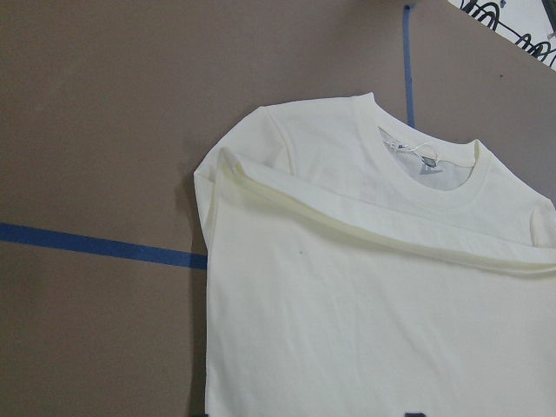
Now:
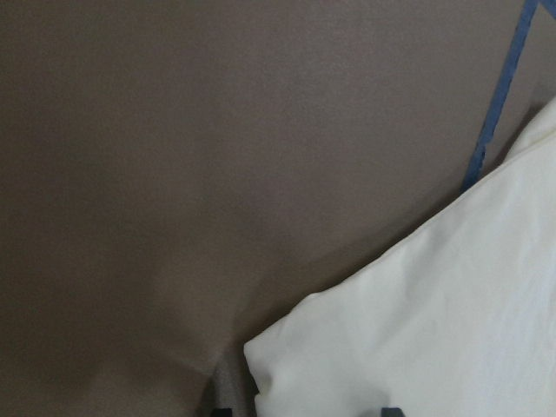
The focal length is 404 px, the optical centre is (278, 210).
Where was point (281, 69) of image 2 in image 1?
out of view
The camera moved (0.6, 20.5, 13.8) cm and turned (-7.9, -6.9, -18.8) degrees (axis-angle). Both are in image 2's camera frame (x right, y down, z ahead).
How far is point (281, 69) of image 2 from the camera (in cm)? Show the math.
In image 1: out of view, so can't triangulate
Depth: about 16.3 cm
